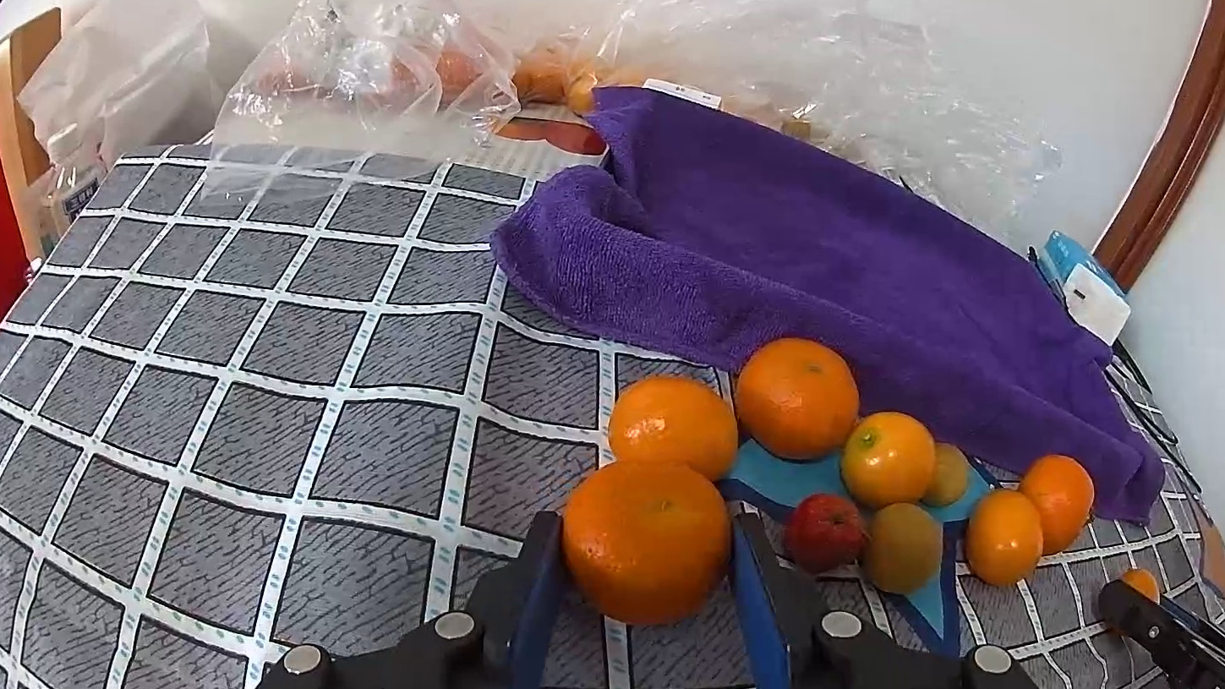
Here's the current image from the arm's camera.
Left/right direction to push the white plastic bag at (380,61) to the large orange at (647,530): right.
Considering only the image's vertical axis, the way the purple towel at (722,236) lies from the large orange at (647,530) is up.
Toward the purple towel at (722,236), the white plastic bag at (380,61) must move in the image in this vertical direction: down.
